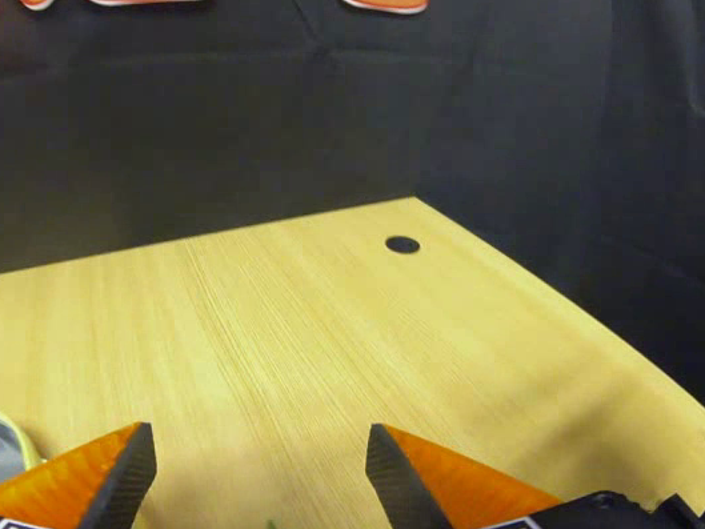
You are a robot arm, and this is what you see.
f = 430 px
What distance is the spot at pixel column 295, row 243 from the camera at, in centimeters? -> 68.0 cm
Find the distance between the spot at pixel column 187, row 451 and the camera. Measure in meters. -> 0.333 m
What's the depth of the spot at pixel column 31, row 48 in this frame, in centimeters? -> 31.3 cm
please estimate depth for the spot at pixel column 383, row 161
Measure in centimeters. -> 72.3 cm
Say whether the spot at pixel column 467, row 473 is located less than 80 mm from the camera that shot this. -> No
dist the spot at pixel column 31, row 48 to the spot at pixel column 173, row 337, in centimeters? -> 42.7 cm
